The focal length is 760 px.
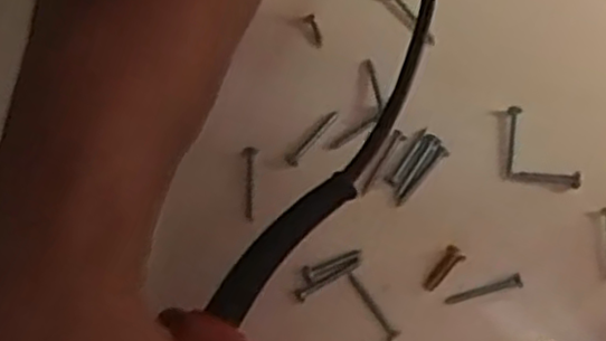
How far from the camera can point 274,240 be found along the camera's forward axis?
0.883 feet

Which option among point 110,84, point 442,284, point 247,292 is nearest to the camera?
point 110,84

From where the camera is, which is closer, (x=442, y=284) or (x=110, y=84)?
(x=110, y=84)

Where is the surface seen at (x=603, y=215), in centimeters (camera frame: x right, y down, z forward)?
(12.6, 2.0, 33.3)

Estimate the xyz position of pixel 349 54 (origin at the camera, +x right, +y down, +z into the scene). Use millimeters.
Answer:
(20, -52, 349)

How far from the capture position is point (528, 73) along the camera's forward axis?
0.353 m

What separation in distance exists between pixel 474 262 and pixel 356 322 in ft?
0.185

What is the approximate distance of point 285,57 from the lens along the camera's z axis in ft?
1.127

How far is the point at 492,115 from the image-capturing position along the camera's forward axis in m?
0.344

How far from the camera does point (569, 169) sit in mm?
338

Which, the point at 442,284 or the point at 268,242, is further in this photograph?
the point at 442,284

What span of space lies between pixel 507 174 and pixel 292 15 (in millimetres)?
118

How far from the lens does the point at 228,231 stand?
0.316 metres

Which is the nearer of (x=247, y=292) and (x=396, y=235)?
(x=247, y=292)

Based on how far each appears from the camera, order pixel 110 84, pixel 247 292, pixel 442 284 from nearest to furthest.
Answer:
pixel 110 84 < pixel 247 292 < pixel 442 284

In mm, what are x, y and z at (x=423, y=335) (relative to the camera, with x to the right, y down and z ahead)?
(48, 68, 312)

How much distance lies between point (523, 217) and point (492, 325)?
5.0 cm

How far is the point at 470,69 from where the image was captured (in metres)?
0.348

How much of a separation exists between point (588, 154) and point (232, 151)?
6.05 inches

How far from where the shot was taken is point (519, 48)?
35.8cm

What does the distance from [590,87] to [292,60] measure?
0.134 meters

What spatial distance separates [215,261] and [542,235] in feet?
0.454

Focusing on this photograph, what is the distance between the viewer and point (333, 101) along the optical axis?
0.342 m
